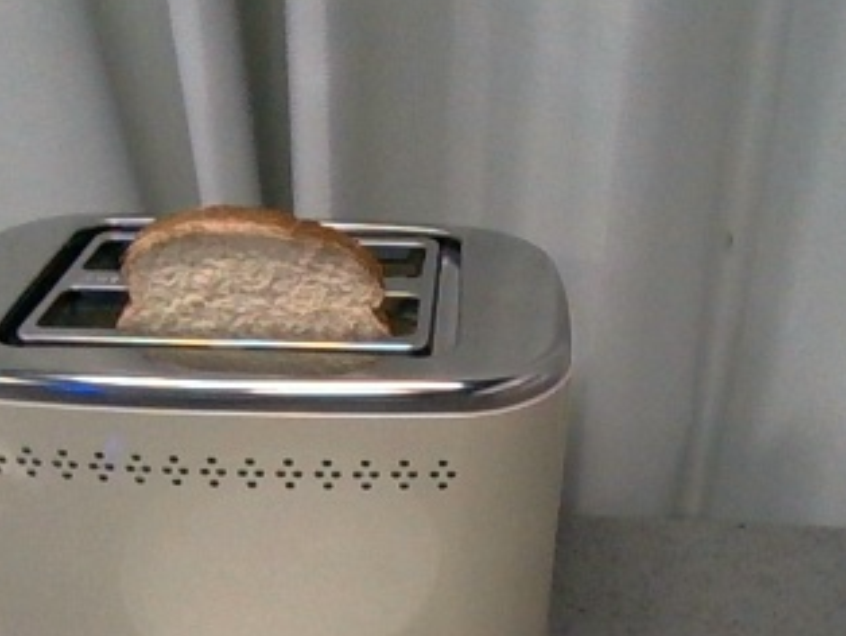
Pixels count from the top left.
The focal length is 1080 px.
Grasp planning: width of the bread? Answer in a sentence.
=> A gripper closing on the bread needs an opening of about 4.7 cm.
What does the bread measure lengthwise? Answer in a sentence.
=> In real life, the bread is about 9.0 cm long.
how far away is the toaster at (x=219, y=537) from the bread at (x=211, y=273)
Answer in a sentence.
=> The real-world distance between the bread at (x=211, y=273) and the toaster at (x=219, y=537) is approximately 9.5 cm.
